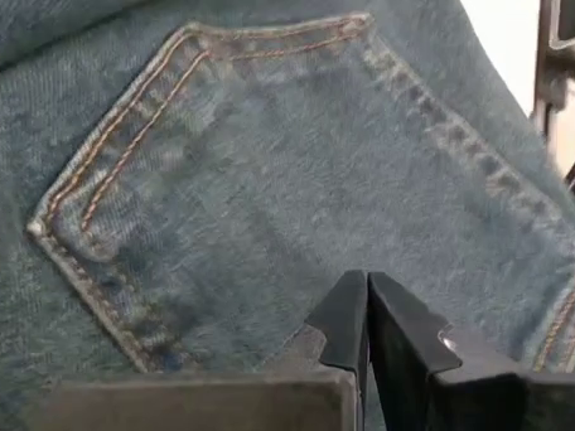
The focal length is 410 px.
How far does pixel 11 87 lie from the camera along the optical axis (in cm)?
10.9

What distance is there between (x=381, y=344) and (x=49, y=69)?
4.30 inches

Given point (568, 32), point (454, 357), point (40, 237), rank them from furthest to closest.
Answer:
point (568, 32)
point (40, 237)
point (454, 357)

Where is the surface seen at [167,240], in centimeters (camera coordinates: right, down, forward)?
(-3.3, 0.7, 11.9)

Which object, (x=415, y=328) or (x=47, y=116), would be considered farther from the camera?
(x=47, y=116)

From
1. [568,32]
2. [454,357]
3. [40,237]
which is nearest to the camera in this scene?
[454,357]

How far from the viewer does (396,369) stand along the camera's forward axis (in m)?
0.074

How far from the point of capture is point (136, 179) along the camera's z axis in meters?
0.118

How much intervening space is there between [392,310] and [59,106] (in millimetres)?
99

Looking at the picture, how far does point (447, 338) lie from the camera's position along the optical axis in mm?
65

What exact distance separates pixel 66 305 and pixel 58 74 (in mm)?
61

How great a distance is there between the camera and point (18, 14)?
10.4 centimetres

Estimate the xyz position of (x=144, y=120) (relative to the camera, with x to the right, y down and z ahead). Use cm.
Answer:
(-4.1, -2.7, 12.1)

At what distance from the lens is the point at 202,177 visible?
0.412 ft

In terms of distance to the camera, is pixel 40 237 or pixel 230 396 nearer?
pixel 230 396

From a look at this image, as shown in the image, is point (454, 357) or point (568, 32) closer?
point (454, 357)

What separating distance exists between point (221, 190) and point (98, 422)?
9.3 cm

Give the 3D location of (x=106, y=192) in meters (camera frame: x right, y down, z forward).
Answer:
(-0.048, -0.006, 0.114)

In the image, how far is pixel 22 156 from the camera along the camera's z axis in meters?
0.107

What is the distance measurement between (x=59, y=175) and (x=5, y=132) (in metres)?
0.015

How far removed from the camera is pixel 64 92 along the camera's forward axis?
0.376 feet

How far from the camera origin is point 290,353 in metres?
0.064
